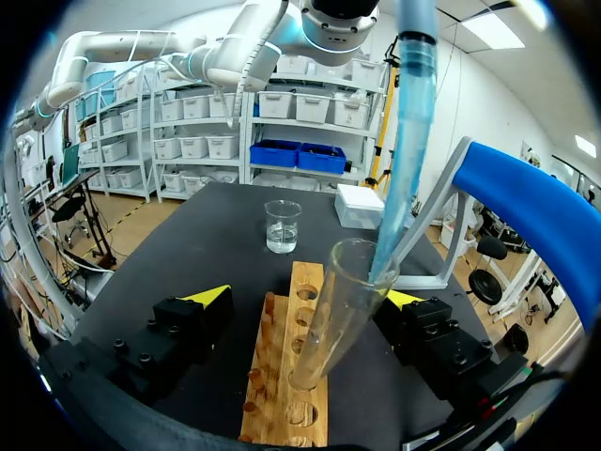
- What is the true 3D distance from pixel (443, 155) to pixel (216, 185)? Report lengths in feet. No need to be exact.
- Around 9 ft
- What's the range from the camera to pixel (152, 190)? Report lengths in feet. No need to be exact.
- Around 7 ft
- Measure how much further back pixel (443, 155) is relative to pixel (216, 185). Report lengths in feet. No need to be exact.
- Around 5 ft
